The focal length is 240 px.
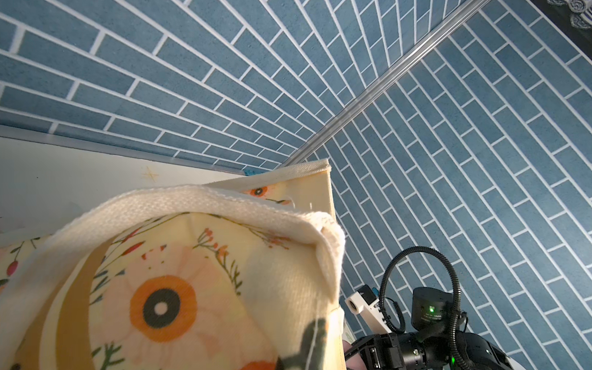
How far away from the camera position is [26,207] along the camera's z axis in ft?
0.96

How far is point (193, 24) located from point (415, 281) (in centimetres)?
78.3

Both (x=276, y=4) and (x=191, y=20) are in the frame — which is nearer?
(x=191, y=20)

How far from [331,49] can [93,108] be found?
1.498 feet

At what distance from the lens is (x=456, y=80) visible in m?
0.70

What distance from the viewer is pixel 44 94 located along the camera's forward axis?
1.100 ft

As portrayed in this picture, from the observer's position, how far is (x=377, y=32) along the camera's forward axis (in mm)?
593

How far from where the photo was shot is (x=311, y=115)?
737 millimetres

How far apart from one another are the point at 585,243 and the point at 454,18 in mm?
616

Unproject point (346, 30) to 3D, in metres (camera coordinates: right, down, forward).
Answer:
(0.107, -0.299, 0.538)

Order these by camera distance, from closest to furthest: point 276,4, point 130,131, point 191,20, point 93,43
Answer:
point 93,43
point 191,20
point 276,4
point 130,131

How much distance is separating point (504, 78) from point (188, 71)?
2.505ft

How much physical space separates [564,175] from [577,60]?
253mm

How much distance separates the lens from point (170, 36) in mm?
363

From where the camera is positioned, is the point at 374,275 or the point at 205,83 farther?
the point at 374,275

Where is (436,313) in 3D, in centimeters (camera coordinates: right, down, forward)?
(22.7, 19.6, 37.7)

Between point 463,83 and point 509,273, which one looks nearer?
point 509,273

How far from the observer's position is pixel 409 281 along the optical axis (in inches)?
28.23

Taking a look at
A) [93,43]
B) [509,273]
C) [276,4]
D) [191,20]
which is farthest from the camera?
[509,273]

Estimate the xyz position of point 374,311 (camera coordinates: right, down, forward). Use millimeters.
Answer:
(137, 207, 407)

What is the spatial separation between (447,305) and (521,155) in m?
0.48

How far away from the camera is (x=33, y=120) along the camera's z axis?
0.35 meters

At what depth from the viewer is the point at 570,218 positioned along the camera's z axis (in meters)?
0.58
